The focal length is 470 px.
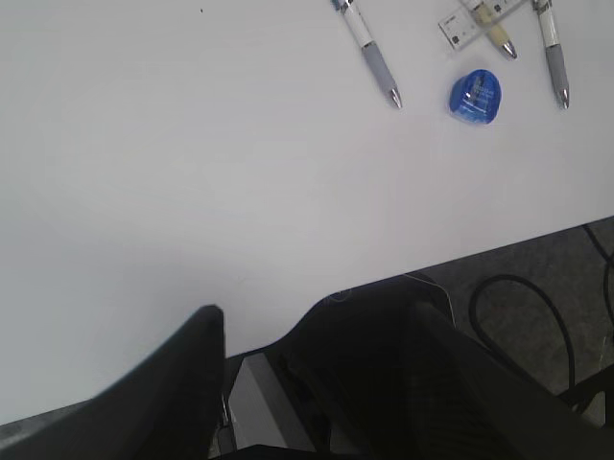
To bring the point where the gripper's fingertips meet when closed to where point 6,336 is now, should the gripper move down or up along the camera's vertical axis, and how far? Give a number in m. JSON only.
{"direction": "down", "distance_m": 0.048}

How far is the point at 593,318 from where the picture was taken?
137.8 cm

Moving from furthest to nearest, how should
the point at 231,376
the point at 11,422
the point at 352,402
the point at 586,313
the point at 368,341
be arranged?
the point at 586,313 → the point at 231,376 → the point at 368,341 → the point at 352,402 → the point at 11,422

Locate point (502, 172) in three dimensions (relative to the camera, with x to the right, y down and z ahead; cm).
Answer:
(16.5, -3.5, 40.3)

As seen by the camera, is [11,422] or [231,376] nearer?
[11,422]

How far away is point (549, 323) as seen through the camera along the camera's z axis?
4.415 ft

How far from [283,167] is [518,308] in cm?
117.7

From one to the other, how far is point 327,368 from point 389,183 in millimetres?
447

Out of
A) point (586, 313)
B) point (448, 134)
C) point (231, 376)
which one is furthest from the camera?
point (586, 313)

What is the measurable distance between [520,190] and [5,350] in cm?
40.6

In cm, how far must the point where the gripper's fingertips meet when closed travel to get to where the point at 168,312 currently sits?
23.9

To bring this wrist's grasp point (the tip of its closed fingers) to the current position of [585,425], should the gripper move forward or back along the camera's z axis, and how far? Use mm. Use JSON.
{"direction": "back", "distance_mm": 51}

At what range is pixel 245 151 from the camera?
1.149ft

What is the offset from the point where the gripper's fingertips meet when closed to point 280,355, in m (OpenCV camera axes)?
(-0.052, 0.226, 0.748)

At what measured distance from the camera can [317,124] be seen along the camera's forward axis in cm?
36.5

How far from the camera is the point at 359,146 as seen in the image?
37.3 cm

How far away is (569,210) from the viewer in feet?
1.380

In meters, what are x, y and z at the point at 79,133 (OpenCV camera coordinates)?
(-0.155, -0.055, 0.323)

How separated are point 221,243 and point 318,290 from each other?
0.272 ft

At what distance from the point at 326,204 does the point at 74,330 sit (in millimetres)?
196

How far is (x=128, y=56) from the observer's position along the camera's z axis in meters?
0.332

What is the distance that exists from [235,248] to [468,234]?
194 mm

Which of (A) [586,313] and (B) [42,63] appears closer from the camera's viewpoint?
(B) [42,63]

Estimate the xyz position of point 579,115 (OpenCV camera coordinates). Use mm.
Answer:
(242, -88, 424)

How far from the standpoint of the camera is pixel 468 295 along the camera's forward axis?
128.3 cm

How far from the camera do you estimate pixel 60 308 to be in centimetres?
31.7
